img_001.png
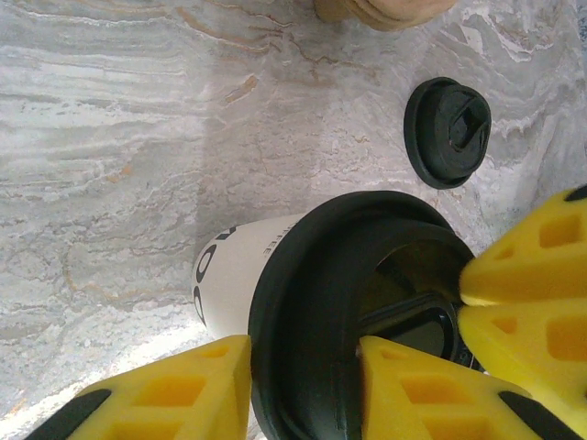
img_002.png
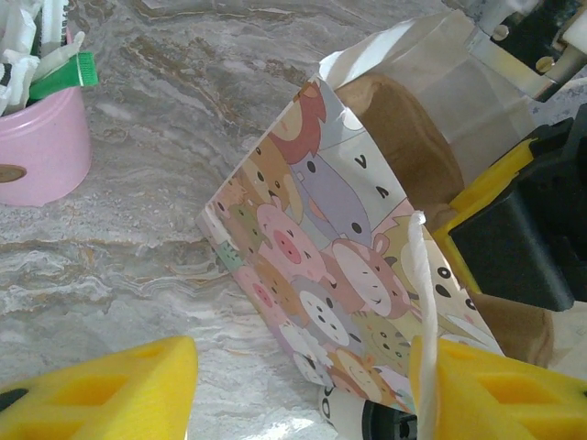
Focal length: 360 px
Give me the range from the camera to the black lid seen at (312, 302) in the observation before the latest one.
9.0 centimeters or so.
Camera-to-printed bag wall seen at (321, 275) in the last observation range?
Depth: 23.2 centimeters.
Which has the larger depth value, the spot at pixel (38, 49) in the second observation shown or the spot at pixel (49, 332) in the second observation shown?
The spot at pixel (49, 332) in the second observation shown sits farther back.
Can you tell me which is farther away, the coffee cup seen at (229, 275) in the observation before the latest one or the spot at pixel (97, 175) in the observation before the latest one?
That's the spot at pixel (97, 175) in the observation before the latest one.
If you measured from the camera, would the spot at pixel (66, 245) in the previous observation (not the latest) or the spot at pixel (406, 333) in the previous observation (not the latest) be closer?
That's the spot at pixel (406, 333) in the previous observation (not the latest).
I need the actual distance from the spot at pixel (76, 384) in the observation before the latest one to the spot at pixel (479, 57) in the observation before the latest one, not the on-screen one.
They're about 38.3 centimeters apart.
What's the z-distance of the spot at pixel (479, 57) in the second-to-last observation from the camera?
Roughly 32.4 centimeters.
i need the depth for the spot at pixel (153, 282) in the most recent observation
The camera is 34.5 centimeters from the spot at pixel (153, 282) in the most recent observation.
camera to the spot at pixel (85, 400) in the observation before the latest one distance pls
Approximately 6.1 centimeters.
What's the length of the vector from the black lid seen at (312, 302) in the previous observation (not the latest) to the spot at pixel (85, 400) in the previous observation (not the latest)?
The distance is about 5.1 centimeters.
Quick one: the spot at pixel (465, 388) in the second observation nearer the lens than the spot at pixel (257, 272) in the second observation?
yes
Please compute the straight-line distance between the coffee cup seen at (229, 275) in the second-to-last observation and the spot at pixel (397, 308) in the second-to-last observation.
Roughly 6.8 centimeters in a straight line.
